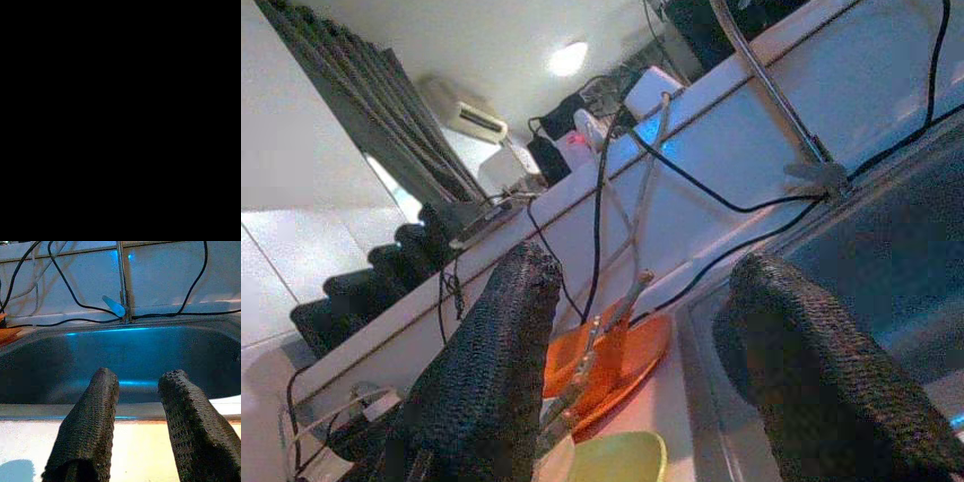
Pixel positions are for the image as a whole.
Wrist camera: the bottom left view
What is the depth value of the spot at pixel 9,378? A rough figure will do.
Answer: ~0.42 m
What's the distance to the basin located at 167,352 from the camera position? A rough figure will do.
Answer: ~0.51 m
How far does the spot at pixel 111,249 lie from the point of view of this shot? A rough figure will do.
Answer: ~0.53 m
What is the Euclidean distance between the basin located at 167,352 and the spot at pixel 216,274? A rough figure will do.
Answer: ~0.24 m
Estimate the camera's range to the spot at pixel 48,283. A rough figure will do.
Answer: ~0.59 m
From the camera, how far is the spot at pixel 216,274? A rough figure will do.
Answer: ~0.51 m
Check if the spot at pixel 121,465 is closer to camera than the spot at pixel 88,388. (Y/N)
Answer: N
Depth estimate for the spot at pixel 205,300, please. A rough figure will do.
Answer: ~0.54 m
